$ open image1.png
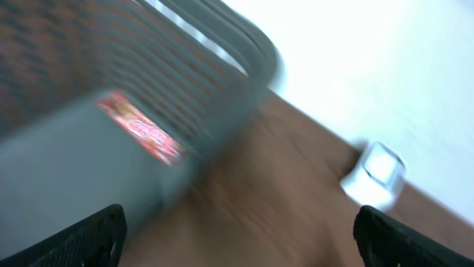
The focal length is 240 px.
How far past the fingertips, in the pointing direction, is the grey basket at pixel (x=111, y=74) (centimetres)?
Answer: 34.6
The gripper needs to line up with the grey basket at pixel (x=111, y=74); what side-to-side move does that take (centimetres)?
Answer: left: 22.1
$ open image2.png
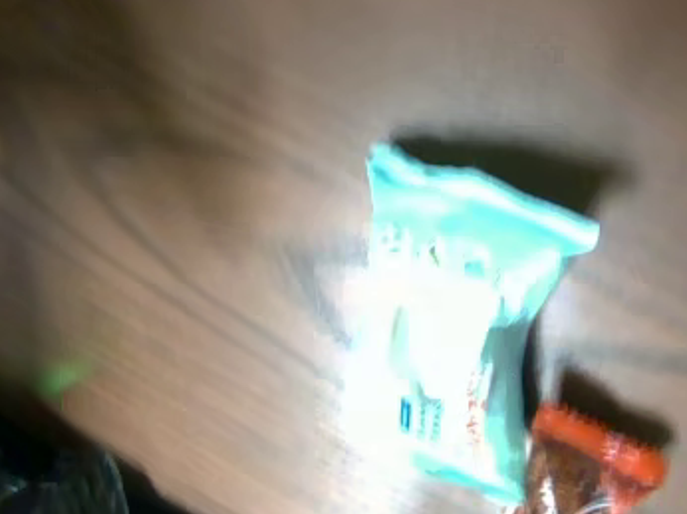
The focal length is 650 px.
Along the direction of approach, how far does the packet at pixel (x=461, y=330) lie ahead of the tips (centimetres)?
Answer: 11.2
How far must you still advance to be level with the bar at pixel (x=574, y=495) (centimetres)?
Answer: 10.6
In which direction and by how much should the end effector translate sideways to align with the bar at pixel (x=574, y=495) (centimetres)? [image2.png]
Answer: right: 5.0
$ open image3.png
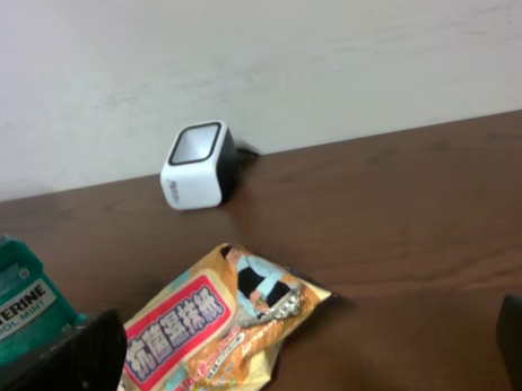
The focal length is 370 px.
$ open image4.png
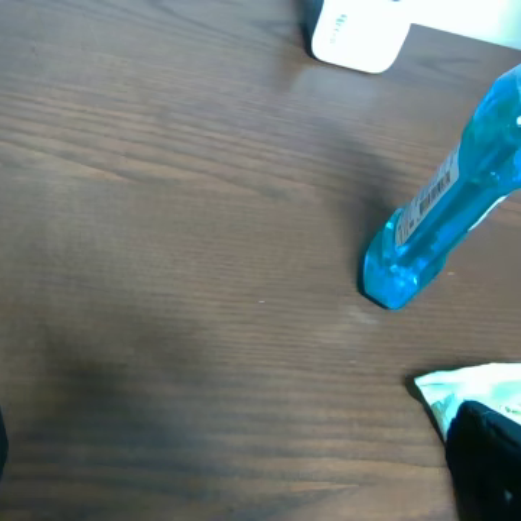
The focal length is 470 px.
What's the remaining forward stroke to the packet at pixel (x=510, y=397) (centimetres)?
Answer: 10.4
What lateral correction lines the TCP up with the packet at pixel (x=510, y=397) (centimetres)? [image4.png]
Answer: right: 14.0
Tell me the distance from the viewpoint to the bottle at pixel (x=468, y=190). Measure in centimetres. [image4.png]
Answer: 21.5
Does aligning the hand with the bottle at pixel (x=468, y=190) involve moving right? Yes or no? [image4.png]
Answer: yes
